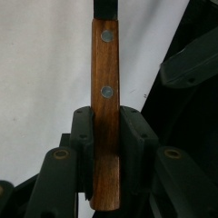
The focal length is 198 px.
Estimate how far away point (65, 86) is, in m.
0.156
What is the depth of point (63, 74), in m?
0.156
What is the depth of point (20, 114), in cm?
15.0
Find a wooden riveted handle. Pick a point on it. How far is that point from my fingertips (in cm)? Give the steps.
Where the fingertips would meet: pixel (105, 122), depth ~ 11.4 cm
Wooden riveted handle: pixel (105, 68), depth ~ 8.7 cm
Forward = object depth - fingertip depth = 8.7 - 11.4 = -2.7 cm
Right of the fingertips ~ -0.2 cm
Down from the fingertips ~ -2.5 cm
Straight-line distance = sqrt(forward**2 + right**2 + down**2) = sqrt((-2.7)**2 + (-0.2)**2 + (-2.5)**2) = 3.7 cm
